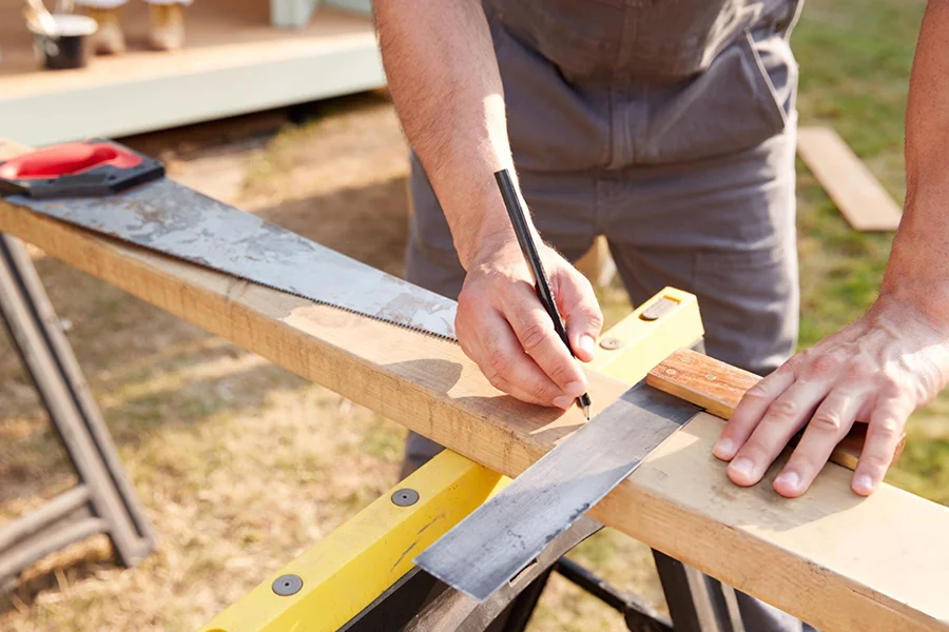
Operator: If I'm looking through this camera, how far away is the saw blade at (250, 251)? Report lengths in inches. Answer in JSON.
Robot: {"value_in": 40.1}
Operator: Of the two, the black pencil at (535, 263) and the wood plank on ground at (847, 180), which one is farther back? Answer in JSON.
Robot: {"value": "wood plank on ground"}
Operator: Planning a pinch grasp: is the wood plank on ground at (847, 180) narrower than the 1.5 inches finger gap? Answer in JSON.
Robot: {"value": false}
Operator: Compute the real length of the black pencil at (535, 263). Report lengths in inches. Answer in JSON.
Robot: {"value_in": 6.3}
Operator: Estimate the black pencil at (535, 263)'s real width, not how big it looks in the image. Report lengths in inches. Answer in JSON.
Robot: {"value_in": 0.3}
